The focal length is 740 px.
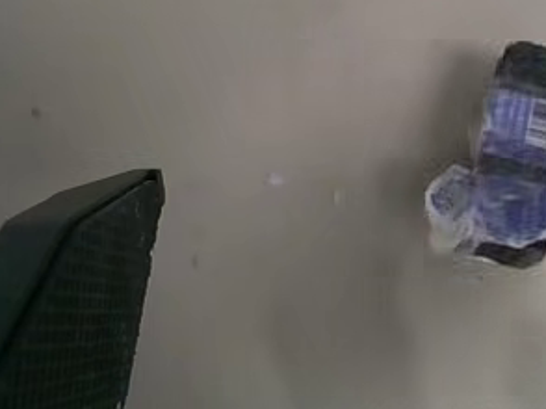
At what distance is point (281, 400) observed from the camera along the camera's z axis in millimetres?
137

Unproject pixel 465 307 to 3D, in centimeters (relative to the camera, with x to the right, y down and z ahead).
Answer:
(3.7, 2.0, 14.1)

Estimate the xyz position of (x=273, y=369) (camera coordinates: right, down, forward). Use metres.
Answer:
(0.001, 0.030, 0.139)

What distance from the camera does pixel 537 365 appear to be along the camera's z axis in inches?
5.34

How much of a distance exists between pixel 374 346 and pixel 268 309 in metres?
0.02

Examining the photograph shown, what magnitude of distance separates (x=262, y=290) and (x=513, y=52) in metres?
0.07

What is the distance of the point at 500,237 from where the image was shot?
0.423 ft

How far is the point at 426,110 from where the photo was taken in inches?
5.99

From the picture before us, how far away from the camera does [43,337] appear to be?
0.07 metres

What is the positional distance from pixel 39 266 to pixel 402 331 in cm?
8.6

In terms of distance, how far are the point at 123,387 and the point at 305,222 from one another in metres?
0.07

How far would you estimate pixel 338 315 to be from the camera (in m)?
0.14

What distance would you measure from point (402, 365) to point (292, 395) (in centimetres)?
2.1

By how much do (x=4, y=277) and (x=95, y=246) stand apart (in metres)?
0.01

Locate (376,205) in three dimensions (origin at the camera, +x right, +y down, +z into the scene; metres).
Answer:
(0.021, 0.000, 0.148)

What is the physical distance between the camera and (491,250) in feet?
0.43

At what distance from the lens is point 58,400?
72 millimetres

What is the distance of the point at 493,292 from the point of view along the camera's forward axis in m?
0.14
